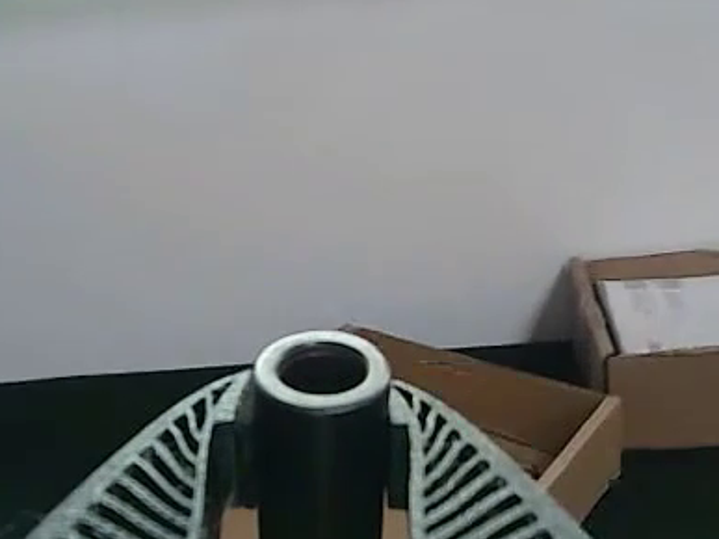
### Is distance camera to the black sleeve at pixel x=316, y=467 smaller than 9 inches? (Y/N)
Y

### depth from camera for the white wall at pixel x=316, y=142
~18.1 inches

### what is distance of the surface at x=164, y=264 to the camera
~19.4 inches

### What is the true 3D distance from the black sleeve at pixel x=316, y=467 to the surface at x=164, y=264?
~15.3 inches

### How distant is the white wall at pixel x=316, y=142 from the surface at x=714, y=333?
~8.8 inches

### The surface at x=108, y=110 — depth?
~17.9 inches

